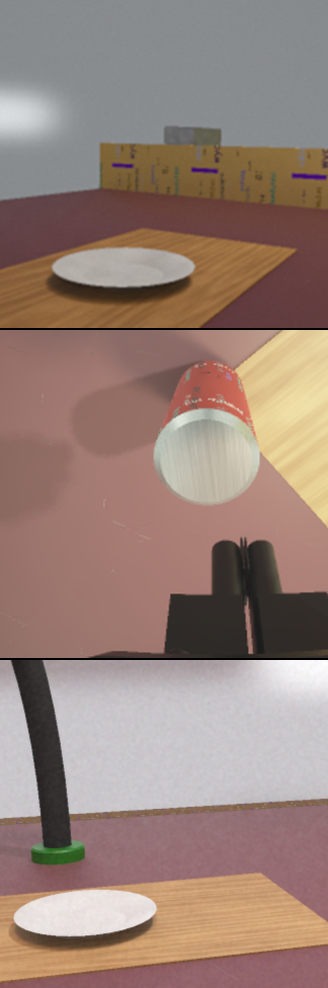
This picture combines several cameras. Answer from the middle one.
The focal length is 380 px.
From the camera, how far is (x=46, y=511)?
0.384 metres

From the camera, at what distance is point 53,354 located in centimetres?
30.2

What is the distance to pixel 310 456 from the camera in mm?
316

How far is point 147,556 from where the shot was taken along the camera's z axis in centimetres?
39.7

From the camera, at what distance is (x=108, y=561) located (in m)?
0.406

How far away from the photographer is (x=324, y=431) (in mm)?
303

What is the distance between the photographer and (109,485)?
0.359 meters

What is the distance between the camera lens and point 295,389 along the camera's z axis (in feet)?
0.948

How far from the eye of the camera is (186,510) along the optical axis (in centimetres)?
36.2
